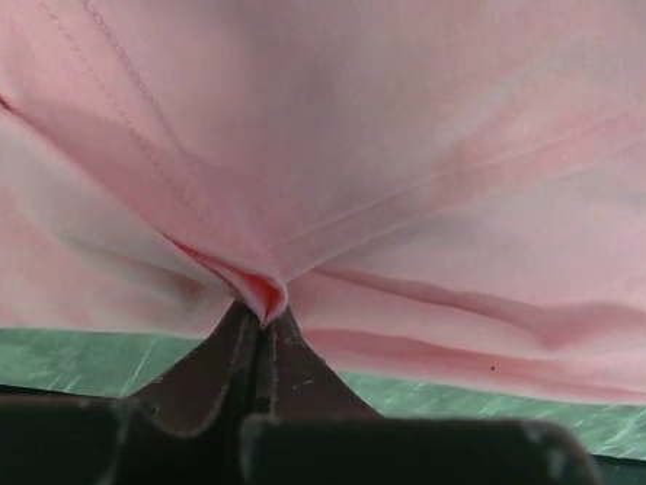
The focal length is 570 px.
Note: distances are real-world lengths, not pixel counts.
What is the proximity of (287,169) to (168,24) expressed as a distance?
0.044 m

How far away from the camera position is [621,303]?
0.205m

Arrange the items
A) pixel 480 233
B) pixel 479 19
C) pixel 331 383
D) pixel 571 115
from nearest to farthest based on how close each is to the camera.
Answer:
pixel 331 383 < pixel 479 19 < pixel 571 115 < pixel 480 233

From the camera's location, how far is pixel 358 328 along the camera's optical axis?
0.602ft

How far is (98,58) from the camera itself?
0.109 metres

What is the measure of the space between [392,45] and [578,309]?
0.417ft

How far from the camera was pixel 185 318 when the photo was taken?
0.539ft

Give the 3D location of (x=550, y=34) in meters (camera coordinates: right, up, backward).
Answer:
(0.050, 0.046, -0.128)

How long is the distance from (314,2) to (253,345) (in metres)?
0.068

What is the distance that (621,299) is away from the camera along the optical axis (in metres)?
0.204

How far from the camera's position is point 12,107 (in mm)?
108

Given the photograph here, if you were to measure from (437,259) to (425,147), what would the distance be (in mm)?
42

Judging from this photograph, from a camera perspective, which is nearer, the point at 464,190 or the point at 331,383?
the point at 331,383

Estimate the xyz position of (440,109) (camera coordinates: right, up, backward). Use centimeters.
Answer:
(2.7, 3.1, -13.5)

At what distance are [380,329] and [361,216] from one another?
51 mm

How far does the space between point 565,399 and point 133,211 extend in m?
0.194

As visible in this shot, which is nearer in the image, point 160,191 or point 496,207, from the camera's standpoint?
point 160,191

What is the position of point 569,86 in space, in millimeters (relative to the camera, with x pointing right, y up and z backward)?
(59, 37, -138)

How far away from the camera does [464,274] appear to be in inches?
7.03

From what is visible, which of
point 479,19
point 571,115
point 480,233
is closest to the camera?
point 479,19

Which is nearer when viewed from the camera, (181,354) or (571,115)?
(571,115)

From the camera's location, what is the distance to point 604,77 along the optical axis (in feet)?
0.454

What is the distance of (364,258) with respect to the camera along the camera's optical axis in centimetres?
16.4
